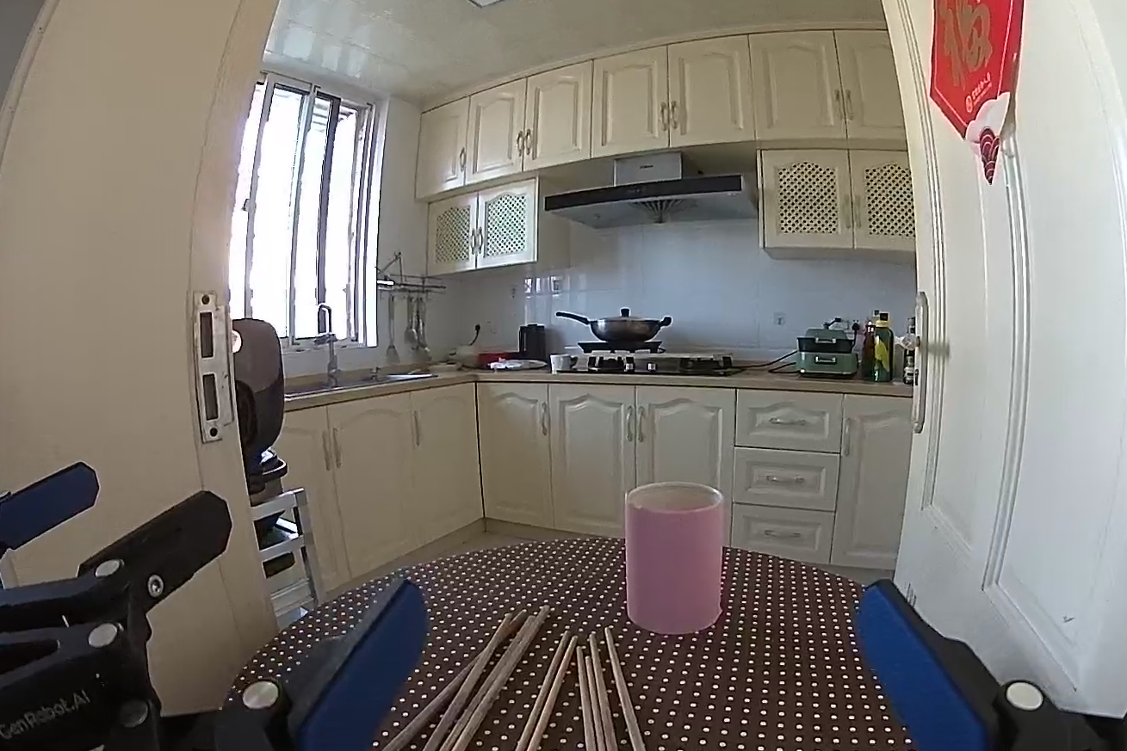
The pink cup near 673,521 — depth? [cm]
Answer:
approximately 36.7 centimetres
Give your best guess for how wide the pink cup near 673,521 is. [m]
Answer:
approximately 0.071 metres
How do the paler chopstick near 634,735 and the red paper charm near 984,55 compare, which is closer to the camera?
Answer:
the paler chopstick
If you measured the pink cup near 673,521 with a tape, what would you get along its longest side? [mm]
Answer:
approximately 120 millimetres
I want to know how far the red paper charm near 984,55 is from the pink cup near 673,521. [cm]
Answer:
approximately 59.4 centimetres
